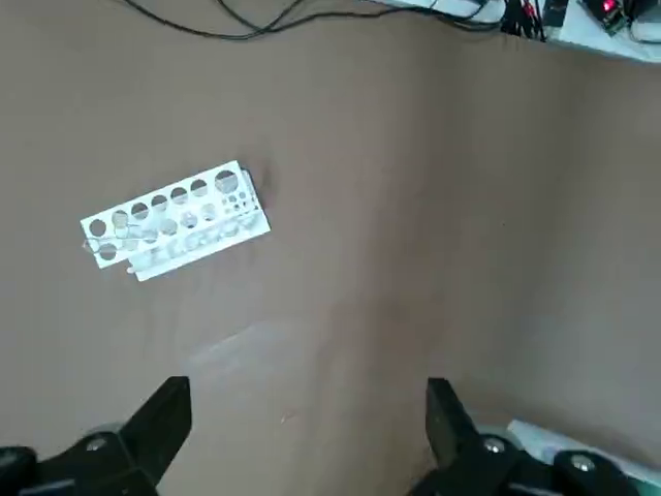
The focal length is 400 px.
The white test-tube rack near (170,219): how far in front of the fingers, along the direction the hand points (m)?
Looks like 0.374 m.
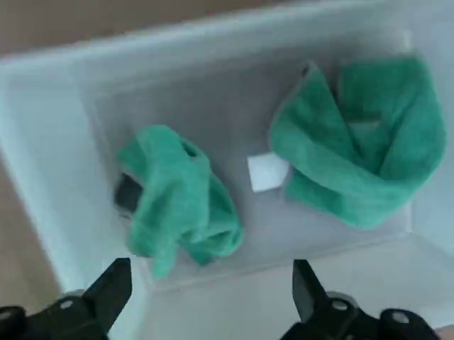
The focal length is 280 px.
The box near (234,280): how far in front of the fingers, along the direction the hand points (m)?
Looks like 0.130 m.
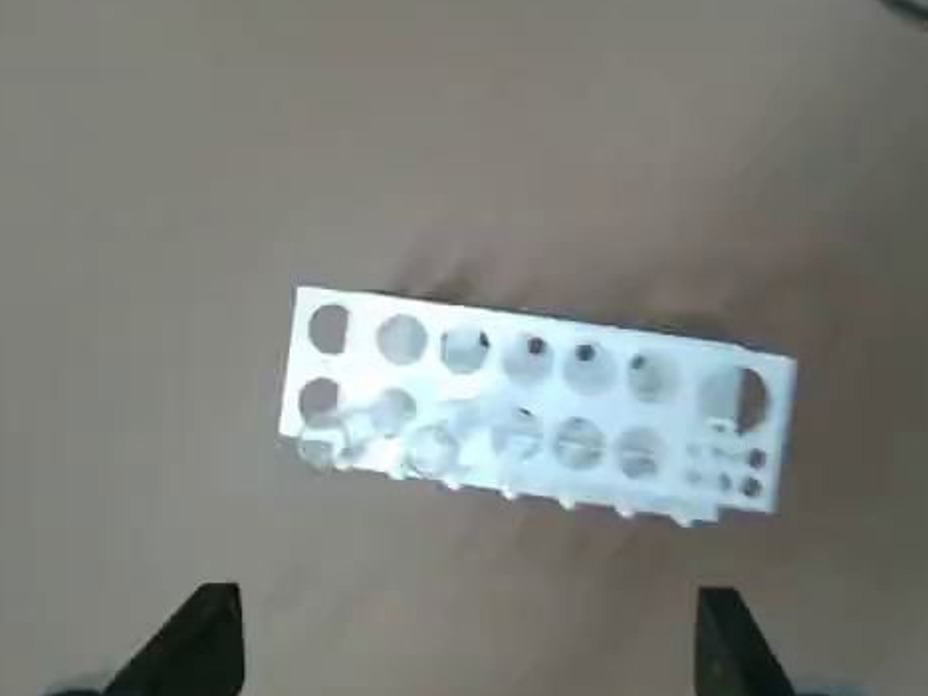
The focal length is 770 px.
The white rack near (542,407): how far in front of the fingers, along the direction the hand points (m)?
Looks like 0.189 m.
